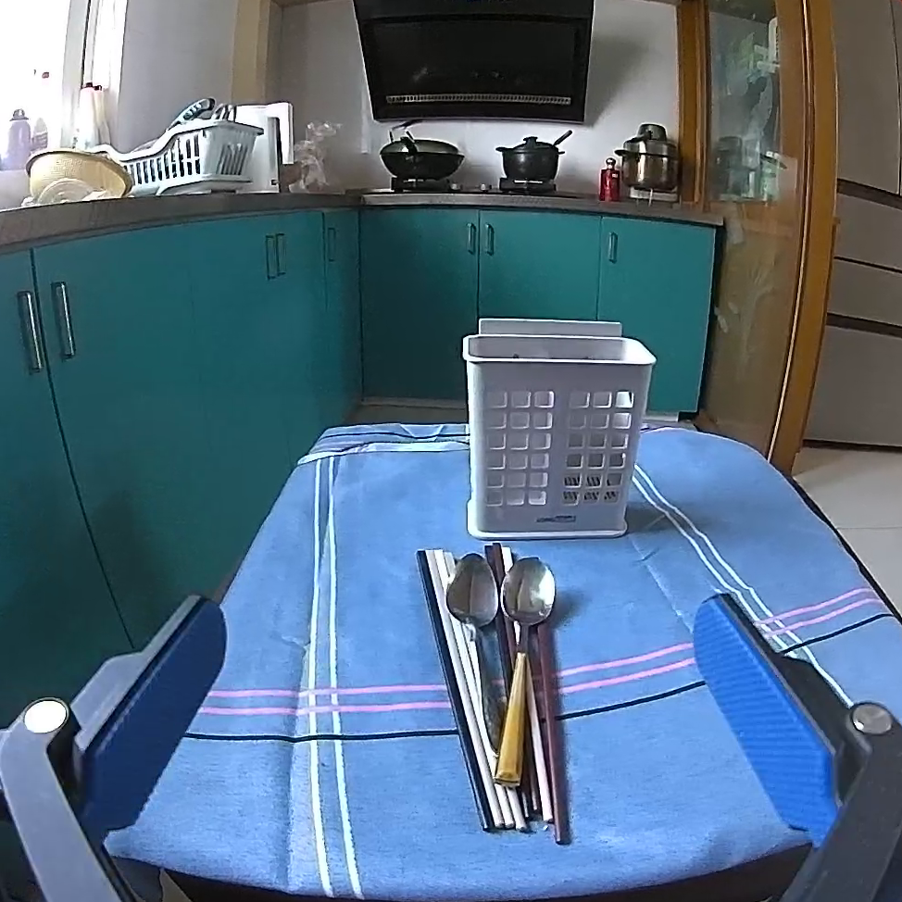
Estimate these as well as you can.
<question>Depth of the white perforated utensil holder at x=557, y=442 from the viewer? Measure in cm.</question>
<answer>43.0 cm</answer>
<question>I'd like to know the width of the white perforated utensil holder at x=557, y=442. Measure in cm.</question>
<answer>13.7 cm</answer>
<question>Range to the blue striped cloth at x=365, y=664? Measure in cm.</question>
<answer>33.0 cm</answer>
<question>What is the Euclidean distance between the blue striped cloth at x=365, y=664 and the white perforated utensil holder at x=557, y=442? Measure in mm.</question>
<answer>215 mm</answer>
